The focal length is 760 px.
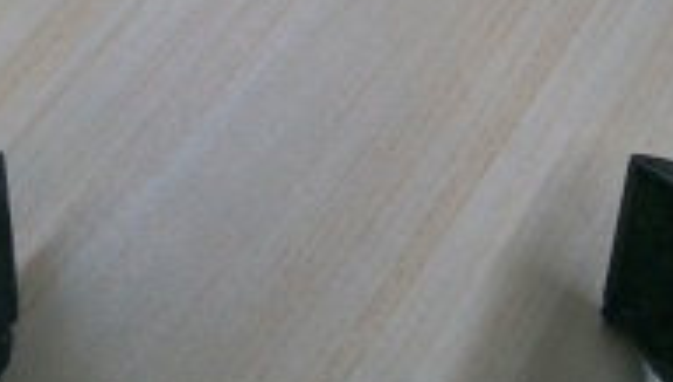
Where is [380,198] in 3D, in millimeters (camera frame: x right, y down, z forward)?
(6, 1, 113)

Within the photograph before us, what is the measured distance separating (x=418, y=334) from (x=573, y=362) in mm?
20

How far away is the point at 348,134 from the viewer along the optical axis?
0.383 feet

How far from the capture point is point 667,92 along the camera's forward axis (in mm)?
126

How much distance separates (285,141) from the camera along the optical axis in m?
0.115

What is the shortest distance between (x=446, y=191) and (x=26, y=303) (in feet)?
0.203

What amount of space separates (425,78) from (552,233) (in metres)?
0.030

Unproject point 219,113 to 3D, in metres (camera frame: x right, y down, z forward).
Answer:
(-0.018, -0.012, 0.116)

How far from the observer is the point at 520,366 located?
105 millimetres

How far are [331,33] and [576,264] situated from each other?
0.051m

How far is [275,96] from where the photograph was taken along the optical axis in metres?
0.118

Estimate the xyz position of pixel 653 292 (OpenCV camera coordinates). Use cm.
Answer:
(3.5, 1.1, 8.9)

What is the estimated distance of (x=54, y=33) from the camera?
0.389 ft

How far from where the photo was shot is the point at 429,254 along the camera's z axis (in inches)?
4.34

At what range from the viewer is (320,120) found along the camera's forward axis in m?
0.117

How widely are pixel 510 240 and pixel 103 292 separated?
0.189ft

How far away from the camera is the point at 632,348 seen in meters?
0.108

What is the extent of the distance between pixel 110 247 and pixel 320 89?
0.040m
